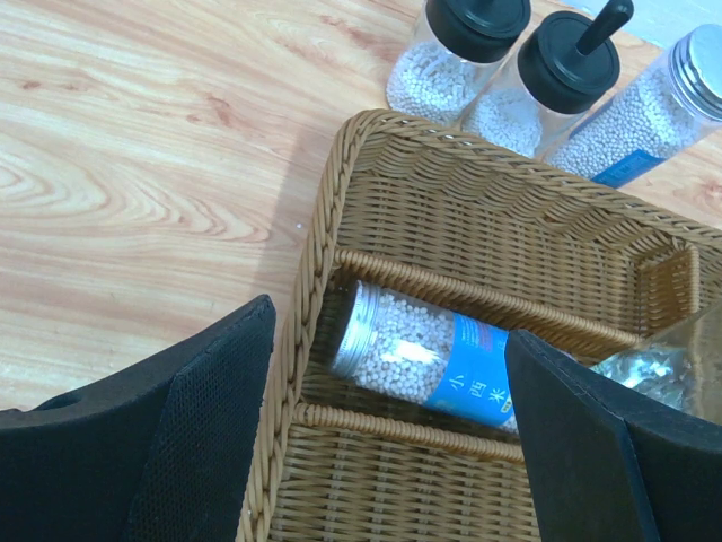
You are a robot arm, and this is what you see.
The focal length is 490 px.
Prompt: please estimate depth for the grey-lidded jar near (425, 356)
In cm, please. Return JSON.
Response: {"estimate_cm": 26.3}

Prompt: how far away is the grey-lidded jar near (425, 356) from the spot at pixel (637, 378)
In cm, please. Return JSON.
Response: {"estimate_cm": 12.7}

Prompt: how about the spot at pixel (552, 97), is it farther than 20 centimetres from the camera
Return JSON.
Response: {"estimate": true}

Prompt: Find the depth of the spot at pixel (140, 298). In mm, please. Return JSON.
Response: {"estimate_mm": 300}

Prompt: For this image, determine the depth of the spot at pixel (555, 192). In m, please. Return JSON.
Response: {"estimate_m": 0.335}

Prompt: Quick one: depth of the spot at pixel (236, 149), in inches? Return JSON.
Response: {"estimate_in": 13.4}

